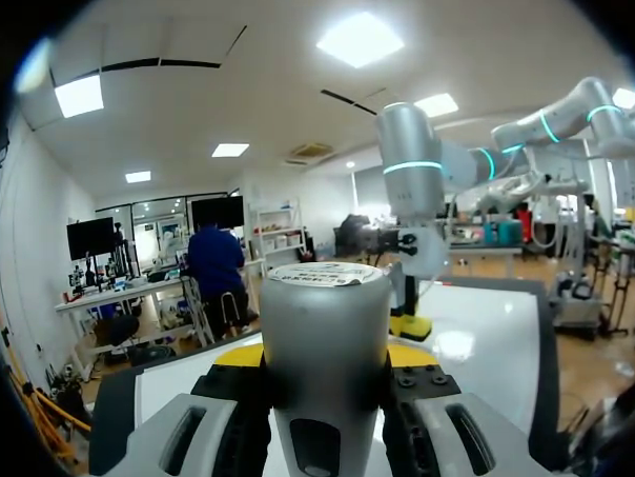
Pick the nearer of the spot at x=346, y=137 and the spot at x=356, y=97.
The spot at x=356, y=97 is closest.

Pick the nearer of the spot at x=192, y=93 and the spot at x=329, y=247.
The spot at x=192, y=93 is closest.

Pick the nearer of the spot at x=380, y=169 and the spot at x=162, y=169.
The spot at x=162, y=169 is closest.

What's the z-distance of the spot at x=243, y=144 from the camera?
Close to 3.56m.

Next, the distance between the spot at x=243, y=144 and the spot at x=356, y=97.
Somewhere around 2.12m.

